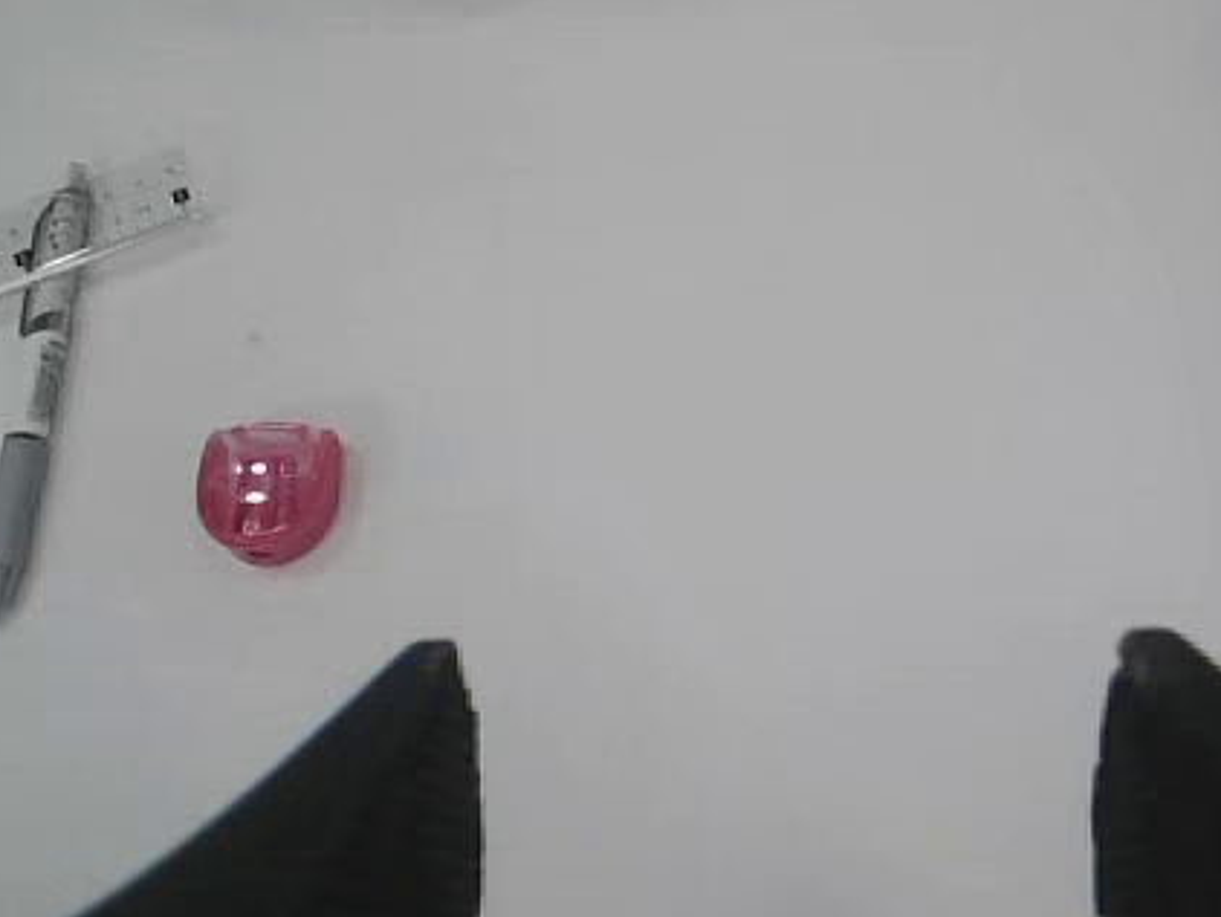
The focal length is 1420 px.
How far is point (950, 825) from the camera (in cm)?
38.7
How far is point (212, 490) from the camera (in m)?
0.41
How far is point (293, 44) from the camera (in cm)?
48.9
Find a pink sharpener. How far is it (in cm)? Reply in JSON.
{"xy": [270, 478], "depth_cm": 40.6}
